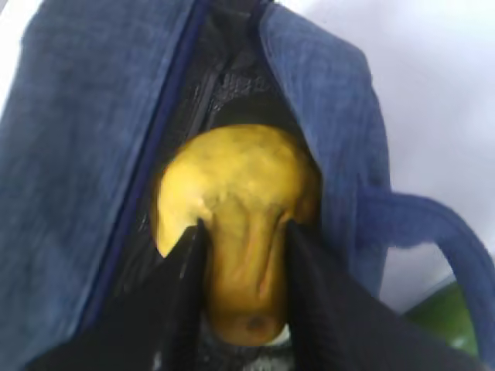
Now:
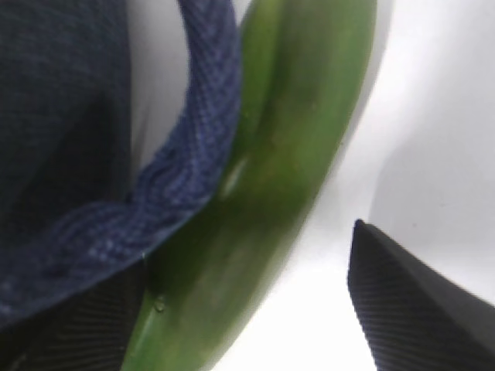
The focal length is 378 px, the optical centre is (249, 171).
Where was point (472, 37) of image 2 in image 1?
out of view
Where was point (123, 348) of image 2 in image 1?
on the gripper
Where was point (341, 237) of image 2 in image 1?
out of view
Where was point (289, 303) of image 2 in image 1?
out of view
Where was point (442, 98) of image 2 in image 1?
out of view
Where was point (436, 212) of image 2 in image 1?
out of view
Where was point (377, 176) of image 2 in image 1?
out of view
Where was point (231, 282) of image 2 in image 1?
out of view
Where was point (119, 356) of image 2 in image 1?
on the gripper
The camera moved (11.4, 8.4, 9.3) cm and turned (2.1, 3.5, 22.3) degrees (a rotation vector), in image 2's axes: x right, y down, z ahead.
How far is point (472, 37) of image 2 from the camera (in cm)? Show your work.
Match in image 1: out of view, so can't triangulate
Depth by eye ≈ 11.5 cm
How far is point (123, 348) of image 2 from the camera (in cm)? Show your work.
Match in image 1: it moves with the camera, so can't triangulate
Depth by eye ≈ 10.4 cm
